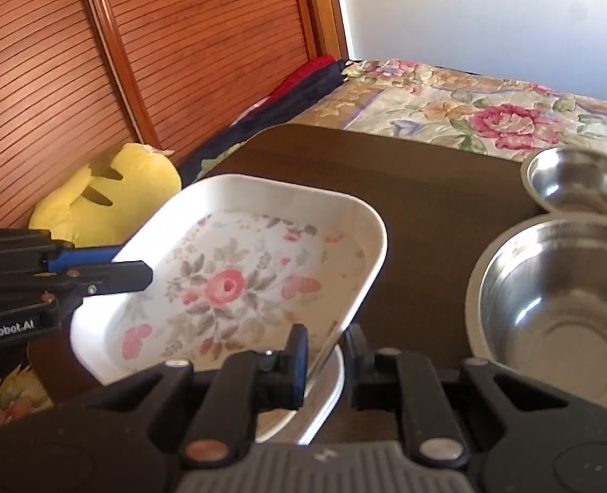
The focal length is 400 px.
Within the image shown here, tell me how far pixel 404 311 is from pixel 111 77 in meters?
0.836

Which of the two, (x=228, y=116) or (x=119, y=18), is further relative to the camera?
(x=228, y=116)

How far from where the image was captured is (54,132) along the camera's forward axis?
2.346ft

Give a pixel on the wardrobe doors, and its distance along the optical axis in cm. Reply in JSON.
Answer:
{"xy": [55, 21], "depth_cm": 61.9}

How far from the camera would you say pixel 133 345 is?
0.175 m

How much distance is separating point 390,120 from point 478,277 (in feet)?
2.873

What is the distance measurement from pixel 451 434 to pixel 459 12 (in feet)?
6.785

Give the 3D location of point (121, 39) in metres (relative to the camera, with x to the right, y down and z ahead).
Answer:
(-0.411, -0.456, 0.734)

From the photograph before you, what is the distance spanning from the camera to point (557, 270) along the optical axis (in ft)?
0.755

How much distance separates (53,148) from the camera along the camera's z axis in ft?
2.374

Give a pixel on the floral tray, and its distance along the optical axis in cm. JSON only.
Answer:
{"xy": [238, 285], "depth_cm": 18.4}

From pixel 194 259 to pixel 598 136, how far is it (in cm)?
106.8

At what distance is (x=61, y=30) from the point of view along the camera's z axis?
0.639 meters

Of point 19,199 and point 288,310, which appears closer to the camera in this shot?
point 288,310

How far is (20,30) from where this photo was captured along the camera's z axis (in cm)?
56.6

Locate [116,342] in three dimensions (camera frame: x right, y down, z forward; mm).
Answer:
(-93, 48, 179)

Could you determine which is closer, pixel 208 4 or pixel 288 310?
pixel 288 310

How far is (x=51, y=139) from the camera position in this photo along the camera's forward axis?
2.340ft

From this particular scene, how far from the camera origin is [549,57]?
57.17 inches
